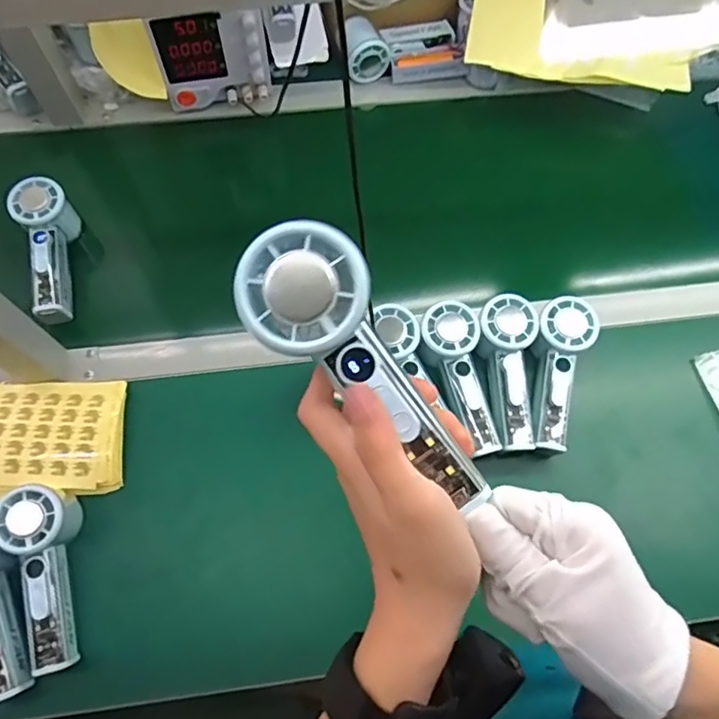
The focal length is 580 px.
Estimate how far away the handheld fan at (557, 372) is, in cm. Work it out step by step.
Edges: (576, 296), (538, 450)
Physical span ≈ 15.9 cm
Span in the image = sqrt((576 - 538)^2 + (450 - 296)^2) = 159 px
Distance = focal length * physical span / span in the image = 580 * 15.9 / 159 = 58.0 cm
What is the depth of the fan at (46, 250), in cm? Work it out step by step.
Edges: (34, 176), (70, 321)
Physical span ≈ 16.2 cm
Span in the image = sqrt((70 - 34)^2 + (321 - 176)^2) = 149 px
Distance = focal length * physical span / span in the image = 580 * 16.2 / 149 = 63.1 cm
